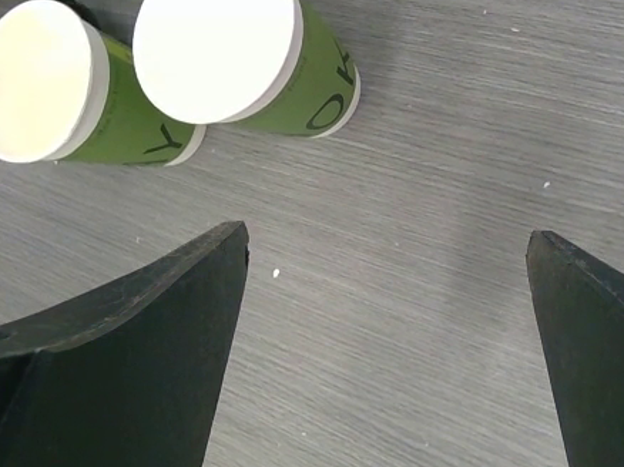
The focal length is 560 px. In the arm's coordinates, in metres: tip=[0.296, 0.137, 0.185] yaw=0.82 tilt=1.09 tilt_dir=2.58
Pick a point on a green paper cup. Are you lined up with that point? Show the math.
Green paper cup: at (56, 96)
Going straight down, the gripper lands at: (494, 260)
Gap right in the picture ≈ -0.202 m
Gap up in the picture ≈ 0.080 m
Picture right, in the arm's axes = (cos(yaw), sin(yaw)) = (cos(0.82), sin(0.82)) = (0.682, 0.731)
Picture up, in the arm's axes = (-sin(yaw), cos(yaw)) = (-0.731, 0.682)
Move = gap right × picture right + gap up × picture up = -0.202 × (0.682, 0.731) + 0.080 × (-0.731, 0.682) = (-0.196, -0.093) m
New position = tip + move = (0.296, 0.137) + (-0.196, -0.093) = (0.100, 0.044) m
Length of the move = √((-0.196)² + (-0.093)²) = 0.217 m
Lined up (within 0.02 m)? 0.217 ≥ 0.02, so no
